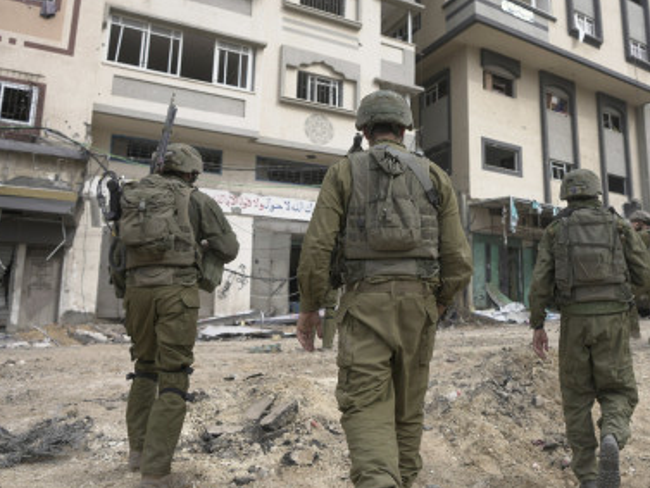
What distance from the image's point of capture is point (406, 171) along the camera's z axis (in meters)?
2.76

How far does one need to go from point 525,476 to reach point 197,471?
1987 mm

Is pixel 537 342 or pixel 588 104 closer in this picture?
pixel 537 342

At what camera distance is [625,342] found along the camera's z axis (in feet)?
11.3

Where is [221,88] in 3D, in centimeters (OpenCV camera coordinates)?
(-243, -389, 1500)

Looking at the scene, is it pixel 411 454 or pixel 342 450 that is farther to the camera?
pixel 342 450

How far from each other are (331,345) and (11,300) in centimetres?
761

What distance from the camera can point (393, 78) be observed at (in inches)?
678

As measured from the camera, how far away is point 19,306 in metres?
13.2

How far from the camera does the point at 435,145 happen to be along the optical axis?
65.7 ft

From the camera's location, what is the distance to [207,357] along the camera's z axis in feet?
27.9

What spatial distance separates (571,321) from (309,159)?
1326cm

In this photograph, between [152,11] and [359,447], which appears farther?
[152,11]

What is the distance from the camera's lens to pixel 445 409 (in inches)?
179

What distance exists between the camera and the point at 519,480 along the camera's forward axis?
137 inches

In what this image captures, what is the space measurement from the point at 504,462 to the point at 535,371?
6.01 ft

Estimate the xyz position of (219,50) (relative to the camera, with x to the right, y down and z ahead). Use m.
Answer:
(-2.53, -4.96, 15.35)

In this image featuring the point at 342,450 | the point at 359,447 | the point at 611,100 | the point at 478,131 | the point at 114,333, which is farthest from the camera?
the point at 611,100

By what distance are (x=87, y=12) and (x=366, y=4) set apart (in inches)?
293

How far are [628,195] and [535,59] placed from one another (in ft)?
22.6

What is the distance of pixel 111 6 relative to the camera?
14.4 meters

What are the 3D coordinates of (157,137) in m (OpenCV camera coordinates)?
(-3.94, -2.67, 15.17)

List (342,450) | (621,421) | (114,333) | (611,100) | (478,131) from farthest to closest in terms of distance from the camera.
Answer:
(611,100), (478,131), (114,333), (342,450), (621,421)
